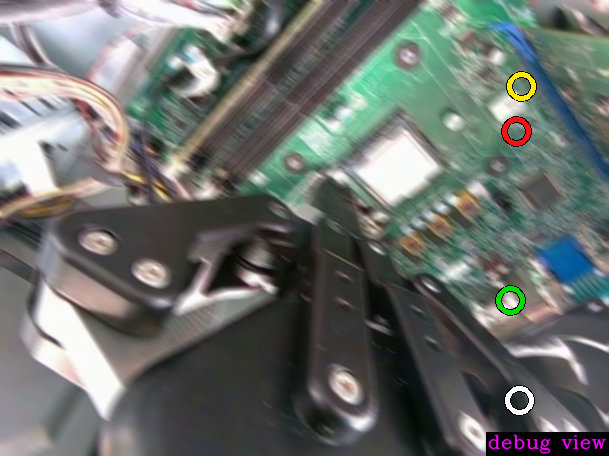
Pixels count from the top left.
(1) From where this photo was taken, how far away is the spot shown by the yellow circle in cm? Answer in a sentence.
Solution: It's 17.4cm away.
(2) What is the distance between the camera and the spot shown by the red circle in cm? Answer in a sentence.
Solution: The spot shown by the red circle sits about 18.6cm away.
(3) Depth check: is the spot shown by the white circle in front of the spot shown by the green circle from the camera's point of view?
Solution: Yes
